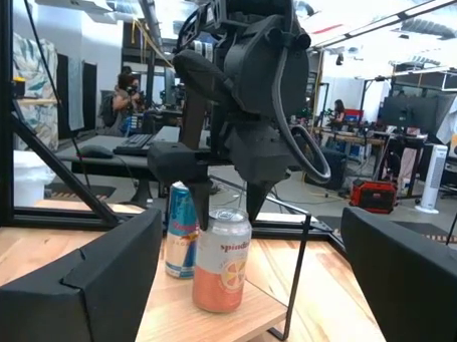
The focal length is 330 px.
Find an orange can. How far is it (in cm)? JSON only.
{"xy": [225, 238], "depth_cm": 37.8}
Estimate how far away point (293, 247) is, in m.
0.738
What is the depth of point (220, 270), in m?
0.385
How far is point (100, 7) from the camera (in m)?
4.745
